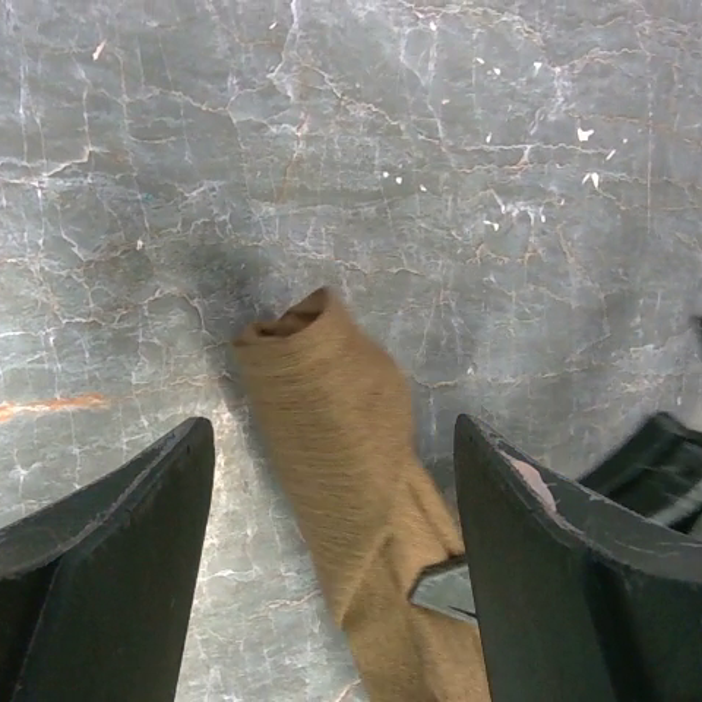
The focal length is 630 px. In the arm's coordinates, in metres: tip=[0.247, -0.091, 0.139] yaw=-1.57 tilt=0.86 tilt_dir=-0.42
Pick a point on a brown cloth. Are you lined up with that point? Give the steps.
Brown cloth: pixel (322, 379)
Spot straight below the gripper: (201, 364)
Gap right in the image ≈ 0.023 m
Gap up in the image ≈ 0.003 m
Image right, in the arm's axes = (cos(yaw), sin(yaw)) = (cos(-1.57), sin(-1.57)) = (0.001, -1.000)
Image up, in the arm's axes = (-sin(yaw), cos(yaw)) = (1.000, 0.001)
Move = gap right × image right + gap up × image up = 0.023 × (0.001, -1.000) + 0.003 × (1.000, 0.001) = (0.003, -0.023) m
Target = tip + move = (0.247, -0.091) + (0.003, -0.023) = (0.250, -0.114) m
Distance to move = √(0.003² + (-0.023)²) = 0.023 m
Lined up (within 0.02 m)? 0.023 ≥ 0.02, so no
